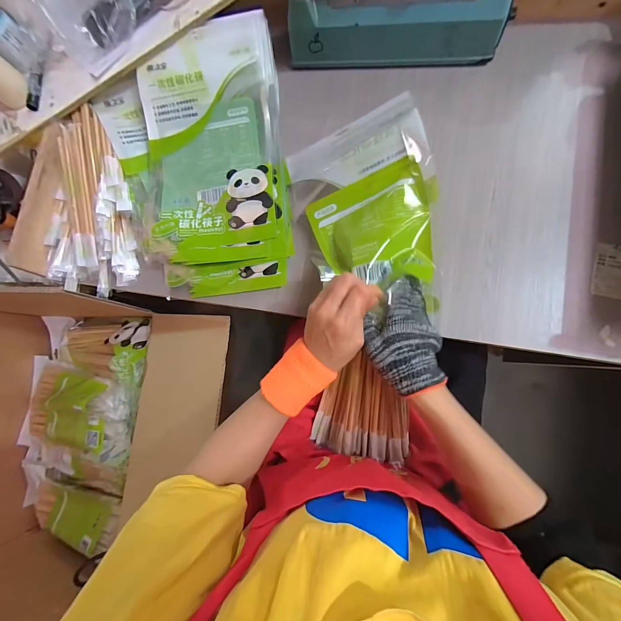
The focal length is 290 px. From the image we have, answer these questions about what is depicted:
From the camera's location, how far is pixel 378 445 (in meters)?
0.411

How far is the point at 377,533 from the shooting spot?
239mm

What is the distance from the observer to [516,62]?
44.2 centimetres

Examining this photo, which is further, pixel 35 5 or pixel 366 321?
pixel 35 5

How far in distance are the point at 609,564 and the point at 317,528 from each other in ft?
2.894

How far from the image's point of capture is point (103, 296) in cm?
46.4

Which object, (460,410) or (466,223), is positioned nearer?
(460,410)

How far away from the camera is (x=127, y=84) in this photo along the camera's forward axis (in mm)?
490

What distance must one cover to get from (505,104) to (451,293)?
292 millimetres

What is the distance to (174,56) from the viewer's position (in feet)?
1.476

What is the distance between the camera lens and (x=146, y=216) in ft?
1.475

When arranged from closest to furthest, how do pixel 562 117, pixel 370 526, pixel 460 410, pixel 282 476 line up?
1. pixel 370 526
2. pixel 460 410
3. pixel 282 476
4. pixel 562 117

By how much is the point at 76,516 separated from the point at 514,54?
1.122 metres

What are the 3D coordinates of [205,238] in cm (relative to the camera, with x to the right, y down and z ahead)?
(-16.0, -10.9, 44.1)

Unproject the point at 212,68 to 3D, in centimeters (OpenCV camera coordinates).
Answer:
(-15.0, -37.0, 44.4)

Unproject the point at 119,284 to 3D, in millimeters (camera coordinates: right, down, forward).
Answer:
(-309, -42, 468)

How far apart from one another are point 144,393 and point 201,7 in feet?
2.081

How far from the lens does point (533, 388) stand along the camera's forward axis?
0.773 meters

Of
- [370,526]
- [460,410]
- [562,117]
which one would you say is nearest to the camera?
[370,526]

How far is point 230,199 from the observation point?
444 millimetres

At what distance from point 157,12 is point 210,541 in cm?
68.8

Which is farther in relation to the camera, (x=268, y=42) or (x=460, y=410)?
(x=268, y=42)

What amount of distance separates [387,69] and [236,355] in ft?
2.478
